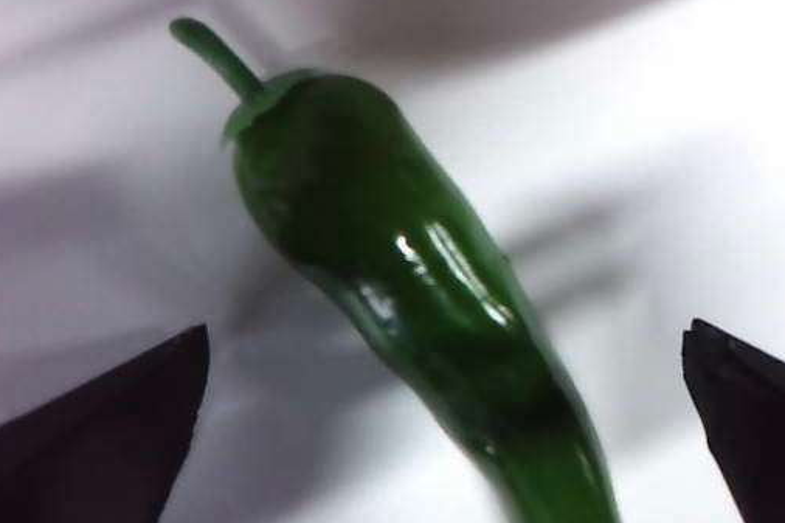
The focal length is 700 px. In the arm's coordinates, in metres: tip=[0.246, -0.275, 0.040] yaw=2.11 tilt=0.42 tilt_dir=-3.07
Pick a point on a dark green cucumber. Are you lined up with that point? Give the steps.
Dark green cucumber: pixel (405, 283)
Where the gripper would land: (448, 346)
Error right in the image ≈ -0.011 m
Error up in the image ≈ 0.013 m
Image right, in the arm's axes = (cos(yaw), sin(yaw)) = (cos(2.11), sin(2.11)) = (-0.513, 0.858)
Image up, in the arm's axes = (-sin(yaw), cos(yaw)) = (-0.858, -0.513)
Move = error right × image right + error up × image up = -0.011 × (-0.513, 0.858) + 0.013 × (-0.858, -0.513) = (-0.006, -0.016) m
Target = tip + move = (0.246, -0.275) + (-0.006, -0.016) = (0.240, -0.291) m
Distance to move = √((-0.006)² + (-0.016)²) = 0.017 m
Lined up (within 0.02 m)? 0.017 < 0.02, so yes
